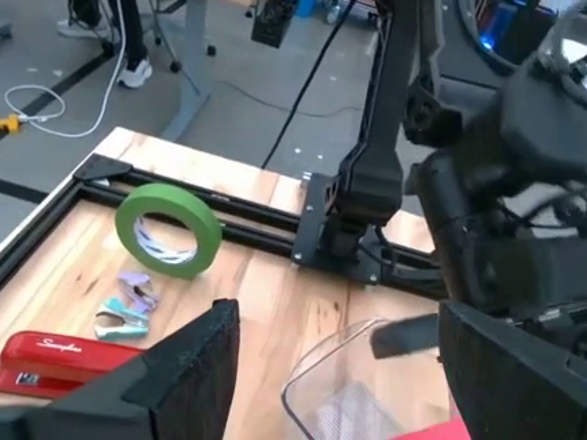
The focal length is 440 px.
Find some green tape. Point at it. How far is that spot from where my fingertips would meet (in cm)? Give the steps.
Where the fingertips would meet: at (343, 323), depth ≈ 11.0 cm
Green tape: at (157, 197), depth ≈ 46.9 cm
Ahead = object depth - fingertip depth = 46.9 - 11.0 = 35.9 cm
Right of the fingertips ≈ -16.7 cm
Down from the fingertips ≈ -7.2 cm
Total distance = √(ahead² + right² + down²) = √(35.9² + (-16.7)² + (-7.2)²) = 40.2 cm
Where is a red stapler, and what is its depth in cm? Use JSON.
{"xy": [49, 362], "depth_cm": 38.0}
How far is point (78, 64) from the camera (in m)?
2.458
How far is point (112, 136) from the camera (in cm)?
70.5
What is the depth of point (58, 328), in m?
0.462
